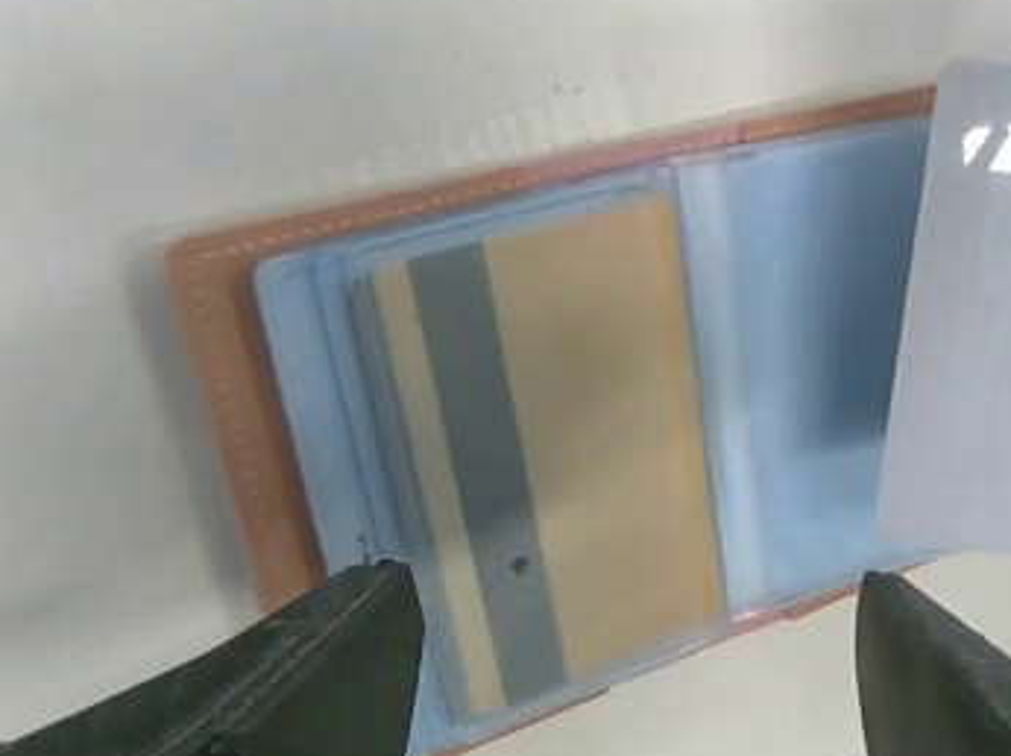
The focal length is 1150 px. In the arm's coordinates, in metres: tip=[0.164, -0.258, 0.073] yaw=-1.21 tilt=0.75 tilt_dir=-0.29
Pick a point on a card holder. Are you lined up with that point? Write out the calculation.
Card holder: at (593, 402)
Where the gripper would land if it went straight down: (480, 460)
Offset right in the image ≈ 0.022 m
Offset up in the image ≈ 0.007 m
Image right, in the arm's axes = (cos(yaw), sin(yaw)) = (cos(-1.21), sin(-1.21)) = (0.353, -0.936)
Image up, in the arm's axes = (-sin(yaw), cos(yaw)) = (0.936, 0.353)
Move = offset right × image right + offset up × image up = 0.022 × (0.353, -0.936) + 0.007 × (0.936, 0.353) = (0.014, -0.018) m
Goal = tip + move = (0.164, -0.258) + (0.014, -0.018) = (0.178, -0.276) m
Length of the move = √(0.014² + (-0.018)²) = 0.023 m
Lined up (within 0.02 m)? 0.023 ≥ 0.02, so no
